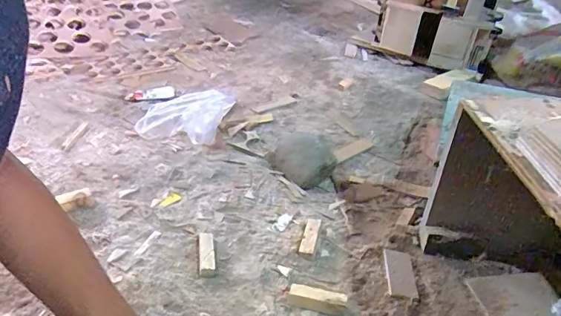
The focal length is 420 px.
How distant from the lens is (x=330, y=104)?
1.081 meters

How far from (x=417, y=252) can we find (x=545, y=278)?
18.6 cm

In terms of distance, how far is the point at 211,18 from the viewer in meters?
1.599

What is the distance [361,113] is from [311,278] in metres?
0.547

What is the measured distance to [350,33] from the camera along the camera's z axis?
59.71 inches

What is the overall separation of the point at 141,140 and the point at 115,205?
0.220 metres

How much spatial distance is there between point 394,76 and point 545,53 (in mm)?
358

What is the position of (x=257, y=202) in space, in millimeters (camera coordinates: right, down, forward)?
(-40, 79, 748)

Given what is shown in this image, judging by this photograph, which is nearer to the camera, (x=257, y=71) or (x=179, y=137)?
(x=179, y=137)

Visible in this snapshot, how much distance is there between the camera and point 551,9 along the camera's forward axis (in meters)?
1.275

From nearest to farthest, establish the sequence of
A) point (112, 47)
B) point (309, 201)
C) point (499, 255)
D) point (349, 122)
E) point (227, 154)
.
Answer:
point (499, 255) < point (309, 201) < point (227, 154) < point (349, 122) < point (112, 47)

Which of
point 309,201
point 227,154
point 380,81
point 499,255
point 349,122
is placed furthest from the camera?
point 380,81

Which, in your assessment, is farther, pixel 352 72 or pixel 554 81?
pixel 352 72

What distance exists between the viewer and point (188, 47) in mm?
1377

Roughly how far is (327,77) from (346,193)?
50.2 centimetres

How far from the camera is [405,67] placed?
46.53 inches

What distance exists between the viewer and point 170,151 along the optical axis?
861mm

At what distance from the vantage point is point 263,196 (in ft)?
2.491

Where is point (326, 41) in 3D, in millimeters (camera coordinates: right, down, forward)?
(162, -408, 1478)

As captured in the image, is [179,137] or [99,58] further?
[99,58]

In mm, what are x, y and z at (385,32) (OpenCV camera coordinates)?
(307, -368, 1238)

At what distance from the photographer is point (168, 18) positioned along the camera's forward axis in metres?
1.517

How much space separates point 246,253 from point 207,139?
32.1cm
